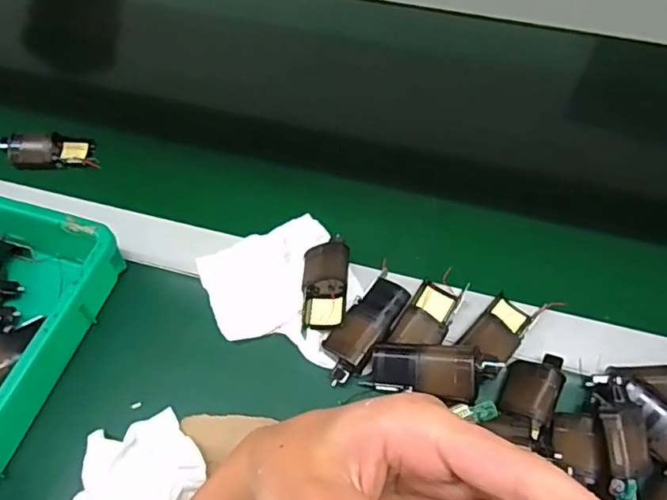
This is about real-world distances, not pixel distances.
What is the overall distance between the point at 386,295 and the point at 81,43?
123.3 cm

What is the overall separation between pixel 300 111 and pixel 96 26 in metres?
0.573

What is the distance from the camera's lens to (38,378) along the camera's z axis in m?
0.398

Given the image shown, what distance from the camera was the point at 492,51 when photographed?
83.7 centimetres

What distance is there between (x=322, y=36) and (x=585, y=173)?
567 mm

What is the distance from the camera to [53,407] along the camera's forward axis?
428 millimetres

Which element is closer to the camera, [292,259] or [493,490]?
[493,490]

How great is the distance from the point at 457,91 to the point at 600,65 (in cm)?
20.4

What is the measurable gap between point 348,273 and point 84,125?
0.686 meters

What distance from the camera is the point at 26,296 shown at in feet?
1.549

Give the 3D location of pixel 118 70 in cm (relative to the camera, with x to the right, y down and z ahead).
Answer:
(-53.6, -44.9, 139.0)

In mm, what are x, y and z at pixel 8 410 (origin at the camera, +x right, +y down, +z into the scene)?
(-217, 108, 372)

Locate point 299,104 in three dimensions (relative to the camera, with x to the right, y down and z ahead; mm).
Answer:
(-72, -311, 1192)

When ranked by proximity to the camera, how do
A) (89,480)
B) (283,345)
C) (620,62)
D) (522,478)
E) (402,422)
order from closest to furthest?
(522,478), (402,422), (89,480), (283,345), (620,62)

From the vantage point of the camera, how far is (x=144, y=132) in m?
1.026

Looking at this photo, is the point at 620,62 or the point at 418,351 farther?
the point at 620,62

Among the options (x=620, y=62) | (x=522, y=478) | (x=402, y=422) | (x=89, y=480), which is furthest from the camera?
(x=620, y=62)

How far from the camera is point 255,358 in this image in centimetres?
44.2

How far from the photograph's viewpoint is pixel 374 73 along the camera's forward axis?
1070mm

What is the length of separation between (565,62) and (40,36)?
116.5cm

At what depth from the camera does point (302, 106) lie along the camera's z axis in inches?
46.99

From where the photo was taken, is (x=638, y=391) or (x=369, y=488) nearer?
(x=369, y=488)

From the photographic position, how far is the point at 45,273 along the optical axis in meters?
0.484
